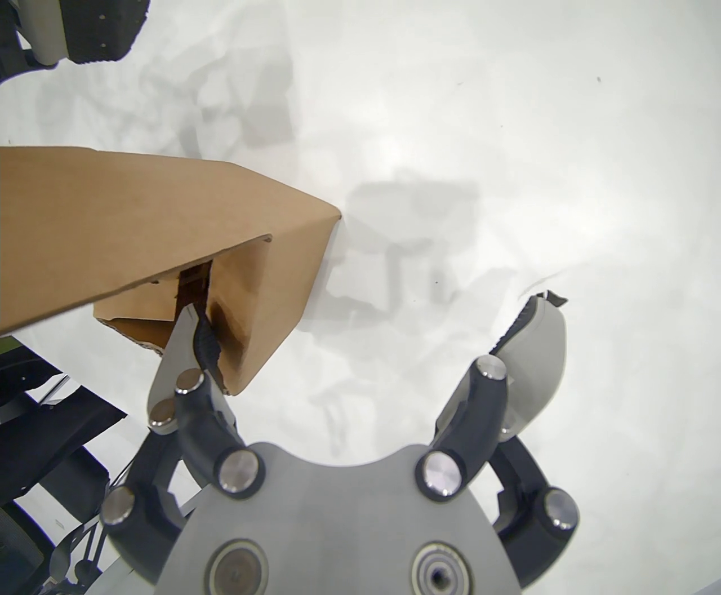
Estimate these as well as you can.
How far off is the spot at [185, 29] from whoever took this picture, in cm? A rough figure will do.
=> 15 centimetres.
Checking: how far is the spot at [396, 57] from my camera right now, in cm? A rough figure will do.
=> 13 centimetres.
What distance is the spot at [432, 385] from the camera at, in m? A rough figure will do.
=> 0.18 metres.
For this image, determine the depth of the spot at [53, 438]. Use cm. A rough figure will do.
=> 56 centimetres.
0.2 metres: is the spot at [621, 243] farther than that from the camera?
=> Nope.
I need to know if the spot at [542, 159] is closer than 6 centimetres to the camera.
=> Nope.
